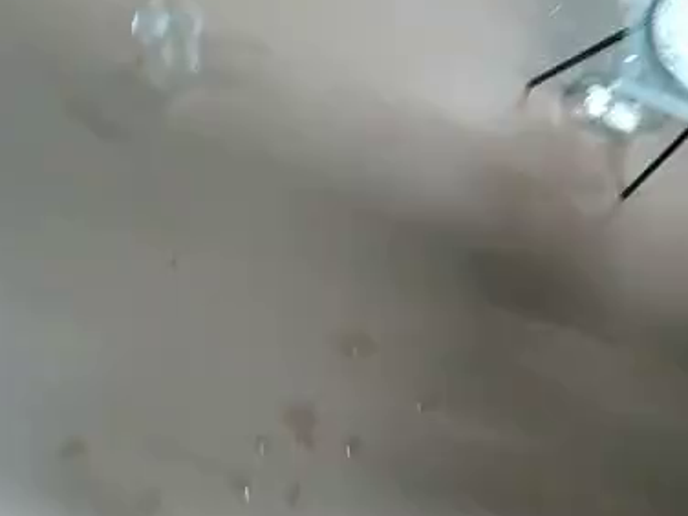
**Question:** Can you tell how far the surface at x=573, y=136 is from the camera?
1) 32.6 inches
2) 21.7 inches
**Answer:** 2

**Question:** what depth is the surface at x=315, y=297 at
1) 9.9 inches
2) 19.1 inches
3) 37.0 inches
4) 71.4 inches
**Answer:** 2

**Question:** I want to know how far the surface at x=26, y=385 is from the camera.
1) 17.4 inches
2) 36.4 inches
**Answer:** 1

